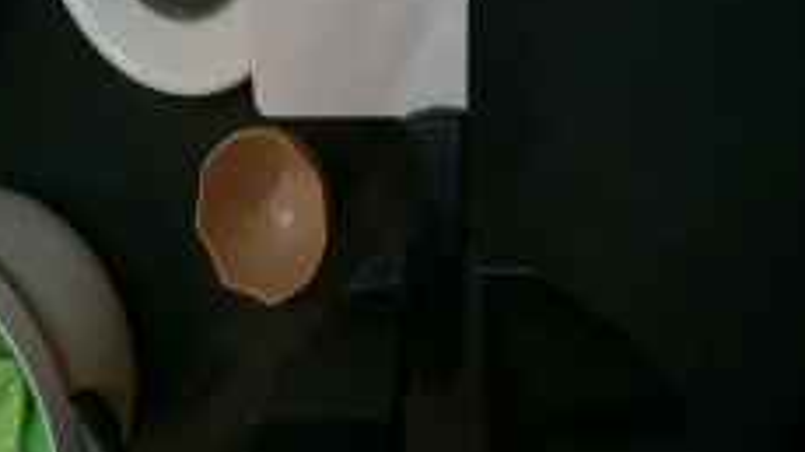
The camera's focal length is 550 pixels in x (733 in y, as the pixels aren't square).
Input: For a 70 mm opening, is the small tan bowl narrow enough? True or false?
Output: True
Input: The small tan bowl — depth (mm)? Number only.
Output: 192
